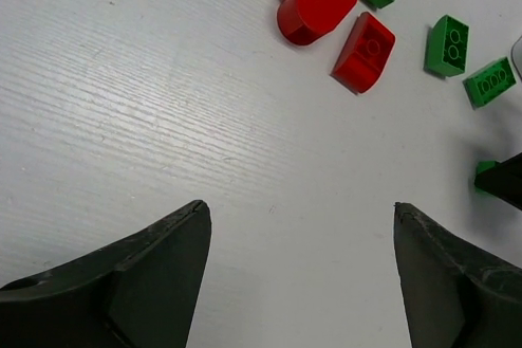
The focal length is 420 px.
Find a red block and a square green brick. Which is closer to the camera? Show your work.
Red block: at (361, 60), depth ~ 32.9 cm
Square green brick: at (448, 38), depth ~ 38.3 cm
Comparison: 32.9 < 38.3
Closer: red block
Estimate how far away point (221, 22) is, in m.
0.295
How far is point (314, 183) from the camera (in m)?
0.326
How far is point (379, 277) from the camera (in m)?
0.353
